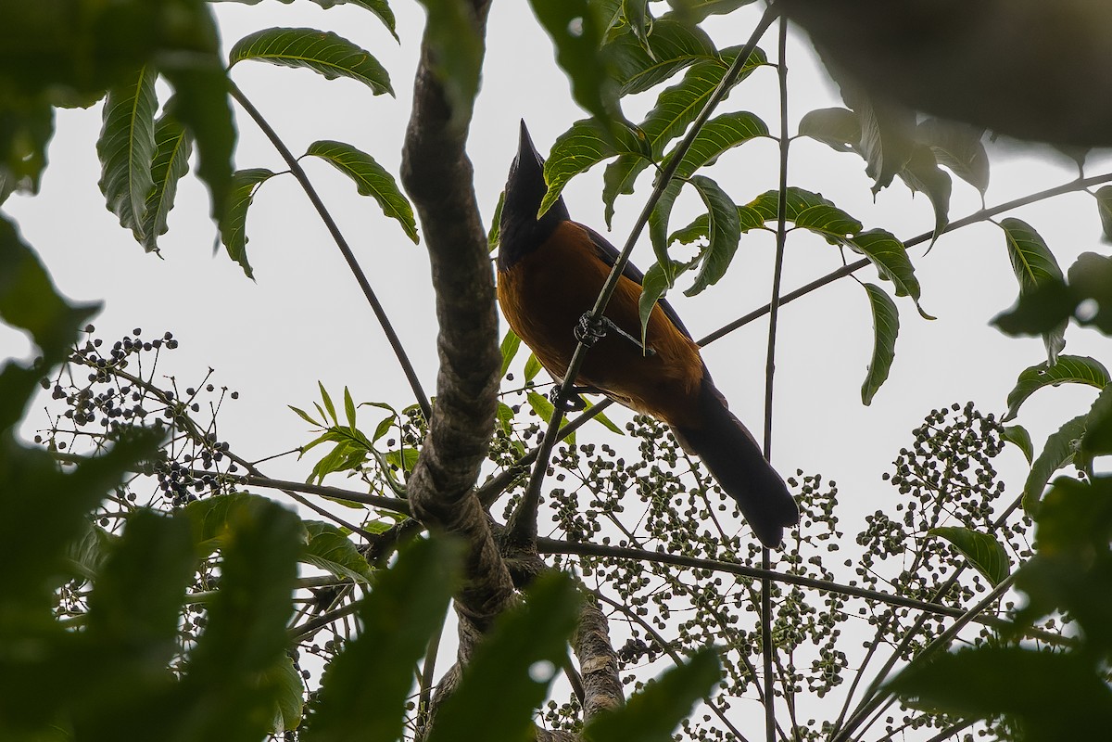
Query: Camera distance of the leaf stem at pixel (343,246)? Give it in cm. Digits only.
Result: 63.0
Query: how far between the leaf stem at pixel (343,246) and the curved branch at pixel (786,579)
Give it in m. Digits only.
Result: 0.271
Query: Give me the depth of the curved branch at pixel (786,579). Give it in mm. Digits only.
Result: 624
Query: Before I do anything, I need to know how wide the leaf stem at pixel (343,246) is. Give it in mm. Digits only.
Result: 5
